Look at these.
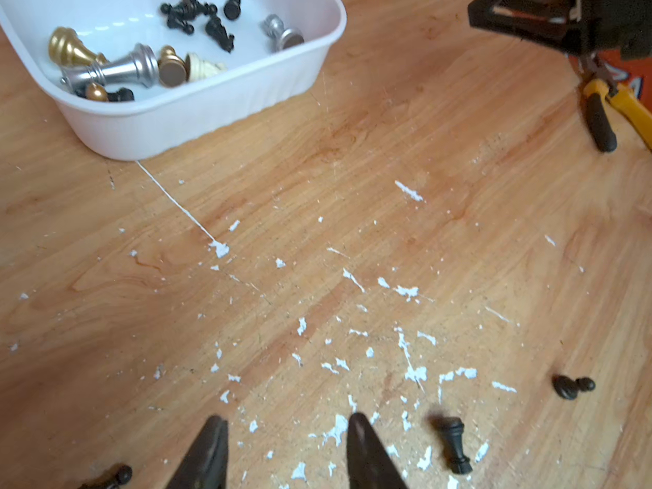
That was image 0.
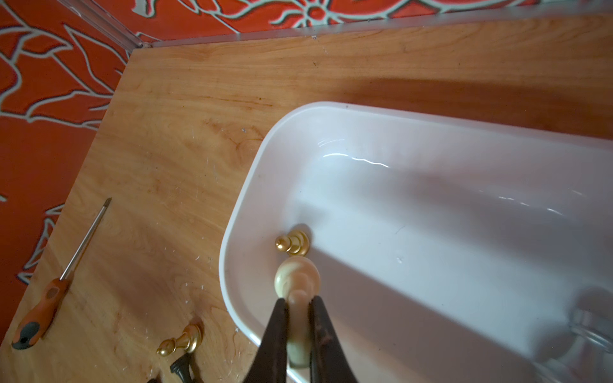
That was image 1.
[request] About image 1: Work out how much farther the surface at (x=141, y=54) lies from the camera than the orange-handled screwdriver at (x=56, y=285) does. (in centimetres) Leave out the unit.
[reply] 12
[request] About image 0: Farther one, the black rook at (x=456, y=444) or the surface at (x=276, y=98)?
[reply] surface at (x=276, y=98)
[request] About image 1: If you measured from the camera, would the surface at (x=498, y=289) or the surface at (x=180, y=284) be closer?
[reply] surface at (x=498, y=289)
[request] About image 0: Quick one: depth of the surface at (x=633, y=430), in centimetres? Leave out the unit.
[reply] 29
